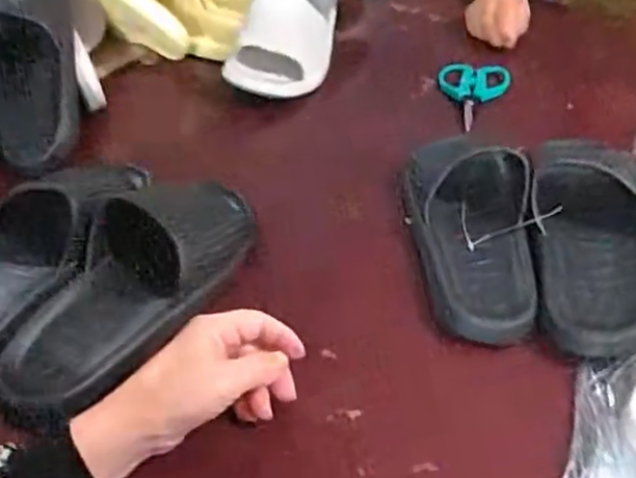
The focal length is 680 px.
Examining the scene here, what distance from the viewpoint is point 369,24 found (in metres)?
1.080

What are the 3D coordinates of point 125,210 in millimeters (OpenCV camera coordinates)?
(-160, -24, 560)

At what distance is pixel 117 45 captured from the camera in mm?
876

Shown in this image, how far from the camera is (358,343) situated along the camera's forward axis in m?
0.541

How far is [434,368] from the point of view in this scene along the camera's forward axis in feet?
1.710

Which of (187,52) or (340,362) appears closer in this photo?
(340,362)

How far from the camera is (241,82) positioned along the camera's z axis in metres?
0.802

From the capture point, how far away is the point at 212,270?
564mm

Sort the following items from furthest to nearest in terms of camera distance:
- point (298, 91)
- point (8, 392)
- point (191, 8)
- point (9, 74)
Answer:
point (191, 8) → point (298, 91) → point (9, 74) → point (8, 392)

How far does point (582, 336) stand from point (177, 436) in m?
0.304

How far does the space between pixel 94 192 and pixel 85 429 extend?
0.227 metres

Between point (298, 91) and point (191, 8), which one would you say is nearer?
point (298, 91)

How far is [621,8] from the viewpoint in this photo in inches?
44.27

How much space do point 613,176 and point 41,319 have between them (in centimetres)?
50.8

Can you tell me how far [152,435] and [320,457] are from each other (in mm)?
133

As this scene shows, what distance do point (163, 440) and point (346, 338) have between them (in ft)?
0.583

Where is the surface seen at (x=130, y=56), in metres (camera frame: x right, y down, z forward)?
(-0.247, -0.240, 0.882)

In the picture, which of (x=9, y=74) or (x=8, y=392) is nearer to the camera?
(x=8, y=392)

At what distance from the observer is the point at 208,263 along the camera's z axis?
0.566 metres

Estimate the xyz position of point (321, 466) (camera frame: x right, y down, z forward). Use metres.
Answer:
(0.002, 0.162, 0.489)

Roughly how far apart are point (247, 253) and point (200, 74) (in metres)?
0.402

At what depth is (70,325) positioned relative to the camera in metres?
0.522

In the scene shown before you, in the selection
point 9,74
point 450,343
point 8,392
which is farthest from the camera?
point 9,74
